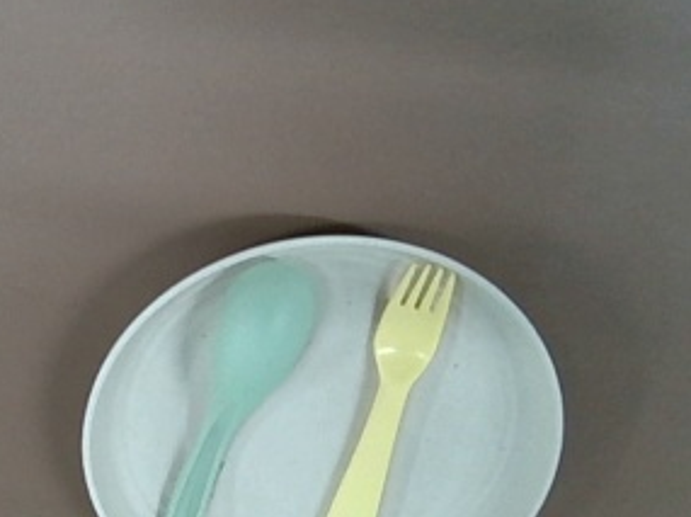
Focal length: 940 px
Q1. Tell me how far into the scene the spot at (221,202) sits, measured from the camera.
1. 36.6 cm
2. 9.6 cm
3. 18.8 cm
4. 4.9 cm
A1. 1

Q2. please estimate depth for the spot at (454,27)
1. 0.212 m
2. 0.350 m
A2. 2

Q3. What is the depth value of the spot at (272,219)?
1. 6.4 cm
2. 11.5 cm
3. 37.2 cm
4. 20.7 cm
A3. 3

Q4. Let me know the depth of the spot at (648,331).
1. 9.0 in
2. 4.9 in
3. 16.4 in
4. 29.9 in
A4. 3

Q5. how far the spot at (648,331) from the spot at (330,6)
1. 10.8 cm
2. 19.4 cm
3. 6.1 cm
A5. 2

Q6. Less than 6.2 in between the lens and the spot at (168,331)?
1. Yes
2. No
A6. 2

